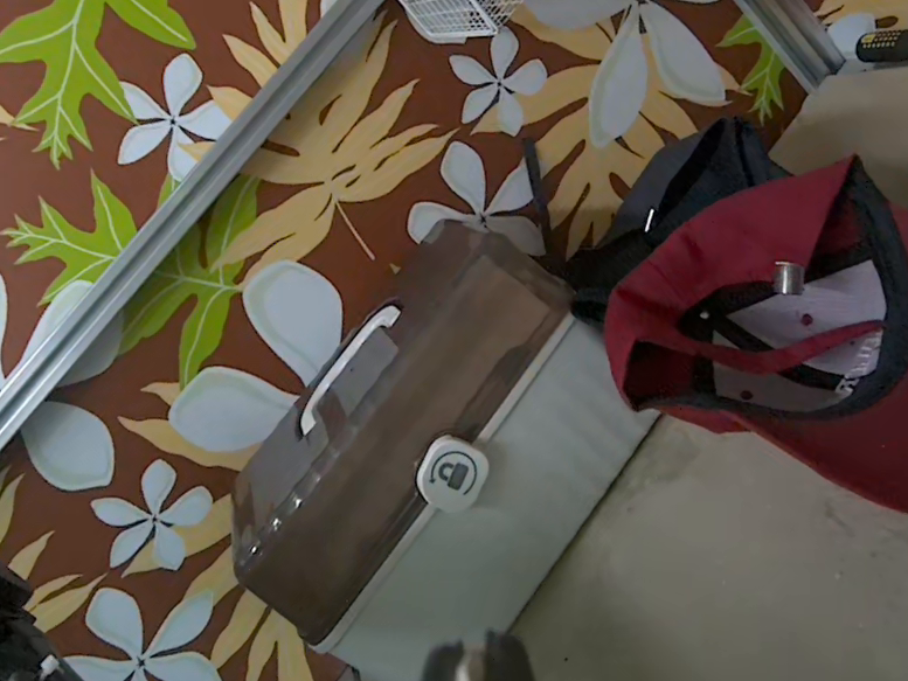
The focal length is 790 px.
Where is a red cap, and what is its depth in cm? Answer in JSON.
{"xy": [900, 372], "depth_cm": 46.6}
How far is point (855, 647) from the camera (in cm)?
42.5
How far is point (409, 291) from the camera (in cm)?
69.0
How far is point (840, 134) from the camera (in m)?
0.731
